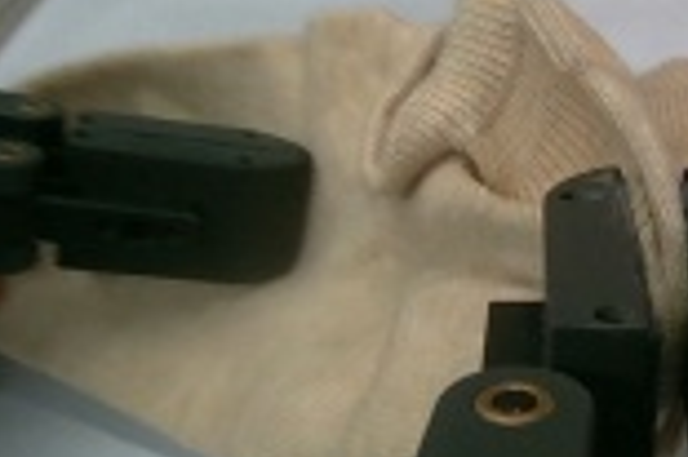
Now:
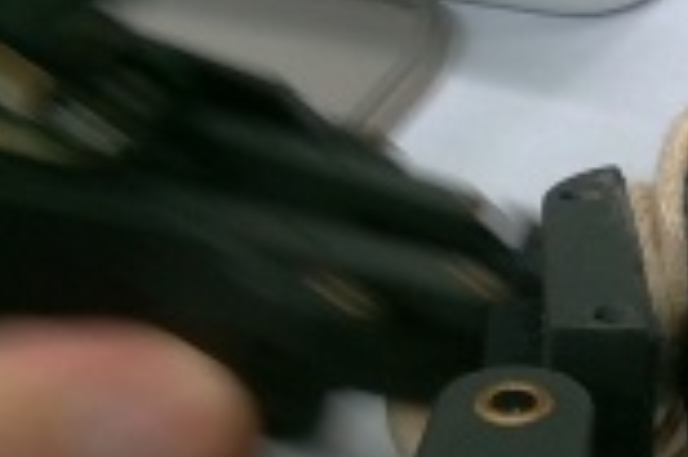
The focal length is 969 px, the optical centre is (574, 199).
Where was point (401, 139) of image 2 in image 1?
[18, 34]
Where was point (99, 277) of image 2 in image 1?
out of view
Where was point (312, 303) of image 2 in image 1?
moved
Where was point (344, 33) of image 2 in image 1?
out of view
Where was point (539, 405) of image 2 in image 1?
on the gripper
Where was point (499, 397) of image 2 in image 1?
on the gripper
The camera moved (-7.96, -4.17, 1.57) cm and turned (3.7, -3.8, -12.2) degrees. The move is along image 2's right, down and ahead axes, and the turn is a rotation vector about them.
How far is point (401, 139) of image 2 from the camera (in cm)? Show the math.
In image 1: (18, 34)
Lens distortion: small
Corrected for the turn = (18, 34) rotated by (-3.7, 3.8, 12.2) degrees = (144, 0)
Parallax in x = 144 - 401 = -257 px
Pixels from centre = 144 - 574 = -430 px
Depth = (focal length * move right - pixels from centre * move ahead) / parallax = (969 * (-7.96) - (-430) * 1.57) / (-257) = (-7713.24 - (-675.1)) / (-257) = -7038.14 / (-257) = 27.4 cm
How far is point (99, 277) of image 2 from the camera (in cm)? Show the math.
In image 1: out of view, so can't triangulate
Estimated depth ~ 9.2 cm
